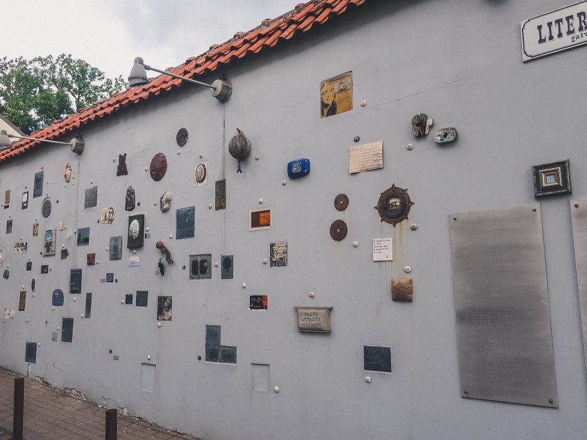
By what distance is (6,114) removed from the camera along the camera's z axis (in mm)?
19618

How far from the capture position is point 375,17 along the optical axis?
395cm

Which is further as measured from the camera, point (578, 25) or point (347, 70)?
point (347, 70)

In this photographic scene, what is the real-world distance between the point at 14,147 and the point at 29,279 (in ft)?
8.10

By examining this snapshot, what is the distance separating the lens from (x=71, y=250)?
6.72 m

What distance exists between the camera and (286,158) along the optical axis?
14.5 feet

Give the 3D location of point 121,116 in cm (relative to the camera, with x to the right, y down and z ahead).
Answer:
(-227, -136, 632)

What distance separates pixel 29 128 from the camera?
1974 centimetres

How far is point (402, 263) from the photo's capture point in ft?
11.7

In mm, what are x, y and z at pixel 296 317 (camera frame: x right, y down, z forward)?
(23, 852, 4160)

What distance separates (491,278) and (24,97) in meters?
22.2

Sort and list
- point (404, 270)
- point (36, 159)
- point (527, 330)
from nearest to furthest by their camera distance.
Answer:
point (527, 330), point (404, 270), point (36, 159)

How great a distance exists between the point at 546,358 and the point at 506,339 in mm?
242

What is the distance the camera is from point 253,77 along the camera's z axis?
15.8ft

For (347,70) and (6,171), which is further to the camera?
(6,171)

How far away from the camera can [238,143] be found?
15.3ft

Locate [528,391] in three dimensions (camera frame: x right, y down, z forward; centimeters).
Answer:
(146, 106, 296)

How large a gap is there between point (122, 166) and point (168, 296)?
6.36ft

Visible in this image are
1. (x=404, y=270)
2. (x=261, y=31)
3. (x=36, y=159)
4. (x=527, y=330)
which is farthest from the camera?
(x=36, y=159)

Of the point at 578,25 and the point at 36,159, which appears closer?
the point at 578,25

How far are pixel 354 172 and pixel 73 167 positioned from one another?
4.84m

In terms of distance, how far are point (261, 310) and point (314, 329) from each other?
0.64m

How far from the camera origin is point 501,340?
3083 millimetres
